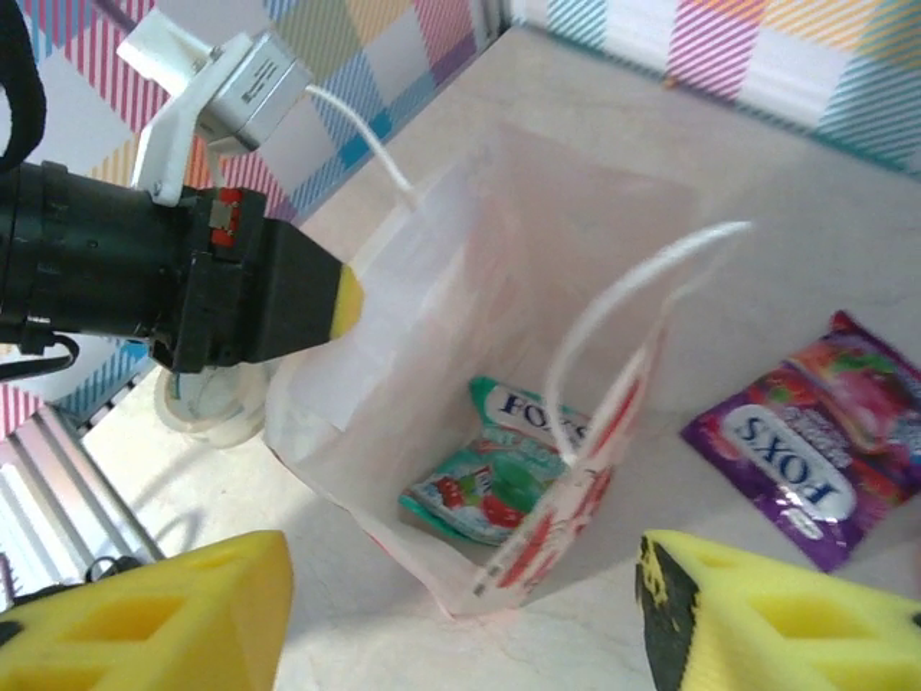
fingers to the teal packet at <497, 468> how far
No need to be exact. Around 35cm
Is the purple packet at <813, 461> located at the right of the gripper, in this picture? (Y/N) Y
Tell me whether the jaws would still fall short of the purple packet at <813, 461> once pushed 43cm along their axis. (Y/N) N
